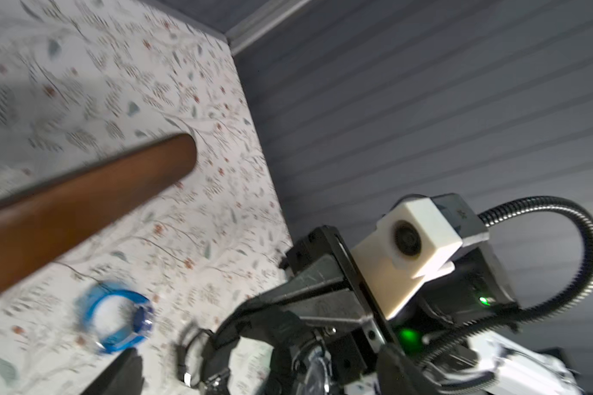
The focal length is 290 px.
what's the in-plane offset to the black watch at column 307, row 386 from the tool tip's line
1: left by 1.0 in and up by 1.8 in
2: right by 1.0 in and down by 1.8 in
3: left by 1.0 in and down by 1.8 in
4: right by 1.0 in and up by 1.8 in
2: right by 1.0 in and down by 1.8 in
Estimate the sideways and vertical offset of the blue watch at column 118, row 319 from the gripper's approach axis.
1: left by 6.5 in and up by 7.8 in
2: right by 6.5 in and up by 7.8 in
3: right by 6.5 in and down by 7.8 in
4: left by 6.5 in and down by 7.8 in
4: left by 6.5 in and down by 7.8 in
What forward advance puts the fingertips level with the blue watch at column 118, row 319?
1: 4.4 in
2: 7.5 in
2: 7.5 in
